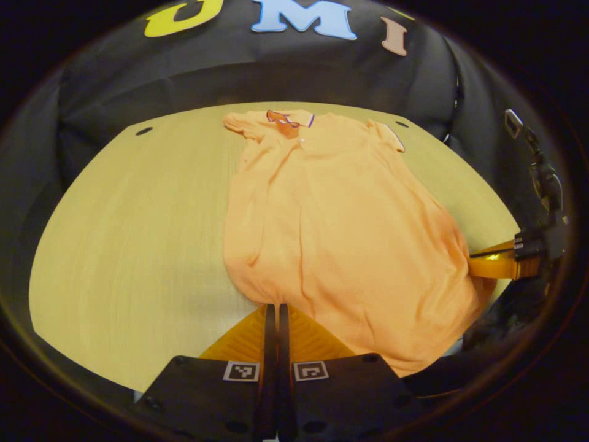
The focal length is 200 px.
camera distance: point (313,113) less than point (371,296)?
Nope.
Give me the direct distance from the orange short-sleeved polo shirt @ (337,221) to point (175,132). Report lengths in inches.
17.6 in or so.
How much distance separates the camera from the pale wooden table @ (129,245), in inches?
Close to 6.6 in.
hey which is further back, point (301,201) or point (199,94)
Probably point (199,94).
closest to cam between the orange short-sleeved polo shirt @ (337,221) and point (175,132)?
The orange short-sleeved polo shirt @ (337,221) is in front.
